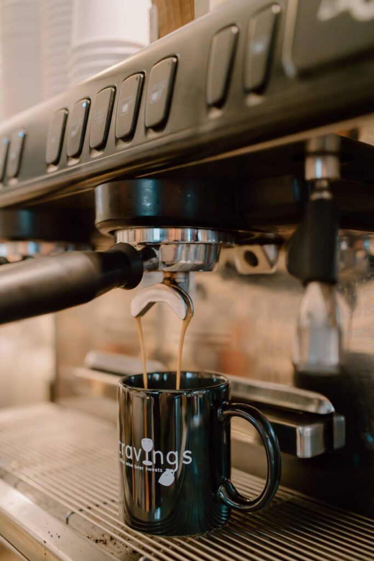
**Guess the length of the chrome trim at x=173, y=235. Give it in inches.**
Probably 2.9 in.

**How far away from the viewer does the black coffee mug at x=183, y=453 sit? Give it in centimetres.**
I'd estimate 50.8 cm.

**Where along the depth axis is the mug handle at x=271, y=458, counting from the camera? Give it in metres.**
I'd estimate 0.497 m.

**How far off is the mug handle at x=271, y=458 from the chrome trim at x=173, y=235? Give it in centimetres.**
I'd say 15.2 cm.

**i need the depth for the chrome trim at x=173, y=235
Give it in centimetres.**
It's roughly 47.8 cm from the lens.

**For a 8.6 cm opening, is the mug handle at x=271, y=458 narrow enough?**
yes

